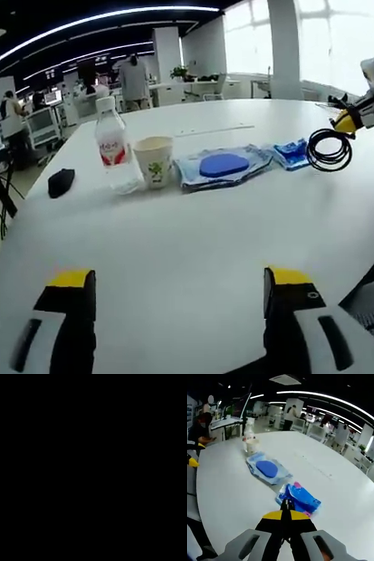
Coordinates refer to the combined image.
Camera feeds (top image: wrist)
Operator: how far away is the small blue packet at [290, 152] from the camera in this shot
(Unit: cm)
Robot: 39.8cm.
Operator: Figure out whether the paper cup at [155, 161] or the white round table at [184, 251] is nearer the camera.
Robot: The white round table.
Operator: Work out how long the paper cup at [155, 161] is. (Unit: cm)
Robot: 9.8cm.
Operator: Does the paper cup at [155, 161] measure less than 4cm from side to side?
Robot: No.
